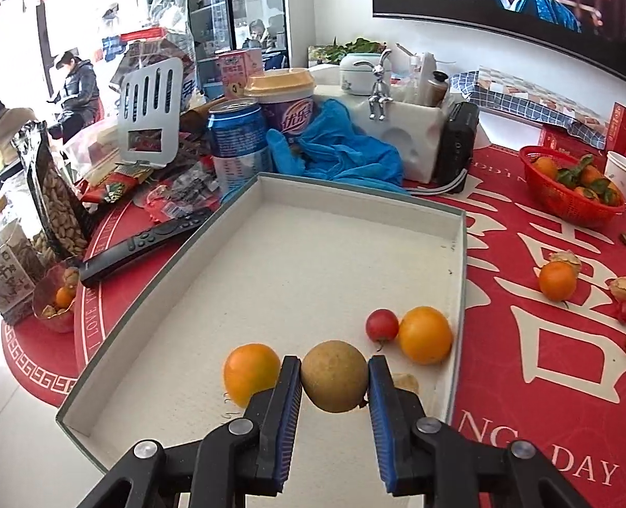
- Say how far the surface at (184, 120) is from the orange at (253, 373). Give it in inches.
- About 14.9 in.
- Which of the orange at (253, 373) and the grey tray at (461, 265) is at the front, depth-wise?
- Going with the orange.
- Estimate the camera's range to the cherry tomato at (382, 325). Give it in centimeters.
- Approximately 19.1 cm.
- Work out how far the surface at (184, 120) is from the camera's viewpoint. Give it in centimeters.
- 39.5 cm, roughly.
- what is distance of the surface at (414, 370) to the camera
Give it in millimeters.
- Roughly 182 mm from the viewpoint.
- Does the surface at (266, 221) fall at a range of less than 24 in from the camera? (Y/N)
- Y
